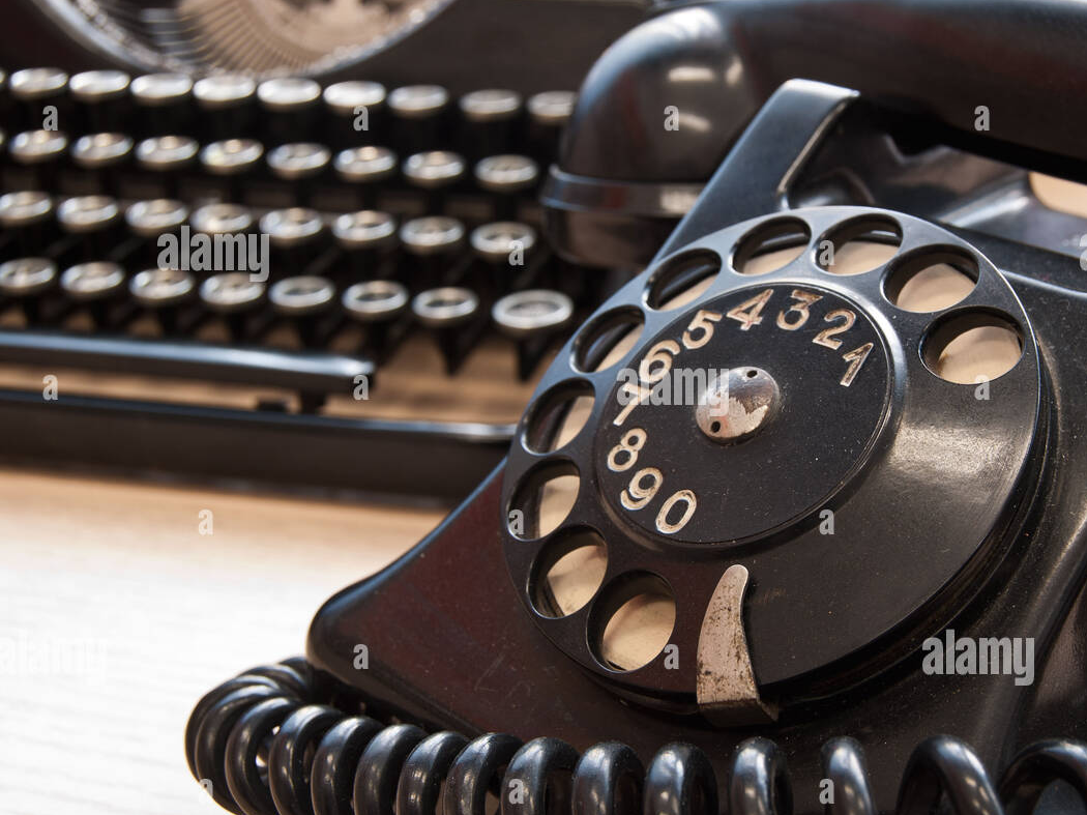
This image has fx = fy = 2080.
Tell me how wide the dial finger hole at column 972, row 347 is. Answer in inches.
0.5 inches.
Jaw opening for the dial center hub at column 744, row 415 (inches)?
1.6 inches.
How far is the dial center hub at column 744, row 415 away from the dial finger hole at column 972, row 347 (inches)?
1.3 inches.
